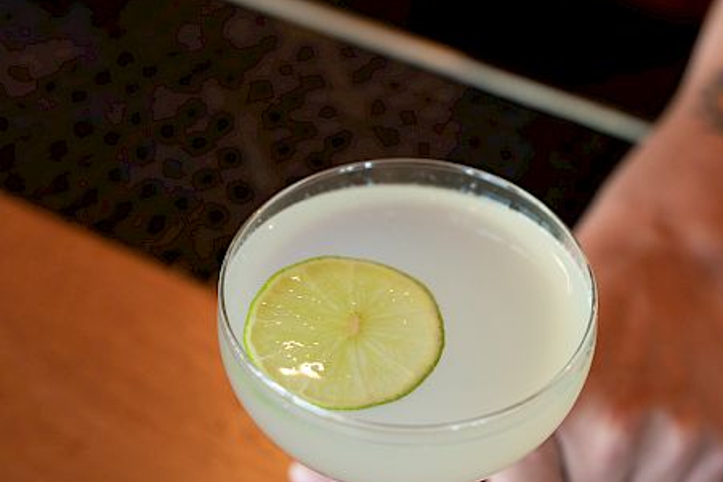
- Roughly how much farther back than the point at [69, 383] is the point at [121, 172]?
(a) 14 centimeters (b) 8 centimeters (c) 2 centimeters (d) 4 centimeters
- b
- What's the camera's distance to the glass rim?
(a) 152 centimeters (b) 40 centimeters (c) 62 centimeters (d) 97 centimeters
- b
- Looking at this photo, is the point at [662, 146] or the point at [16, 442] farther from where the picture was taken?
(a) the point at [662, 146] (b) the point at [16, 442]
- a
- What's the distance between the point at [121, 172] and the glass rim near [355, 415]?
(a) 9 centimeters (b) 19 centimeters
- b
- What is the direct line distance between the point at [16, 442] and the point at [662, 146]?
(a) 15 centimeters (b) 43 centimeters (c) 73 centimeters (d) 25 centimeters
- d
